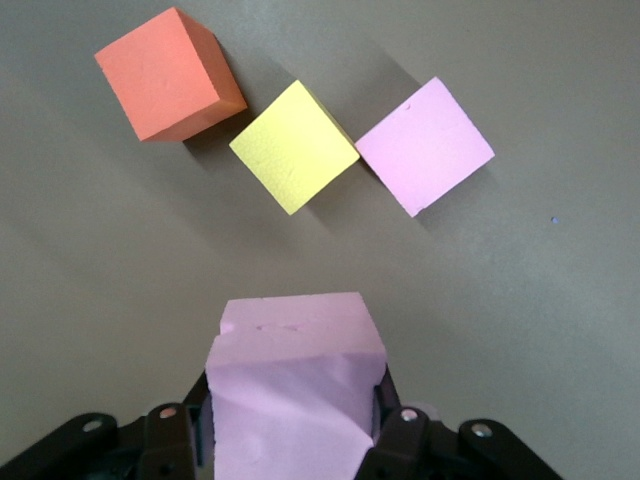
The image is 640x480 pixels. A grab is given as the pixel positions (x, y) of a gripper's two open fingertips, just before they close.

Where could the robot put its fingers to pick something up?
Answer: [[350, 196], [362, 97]]

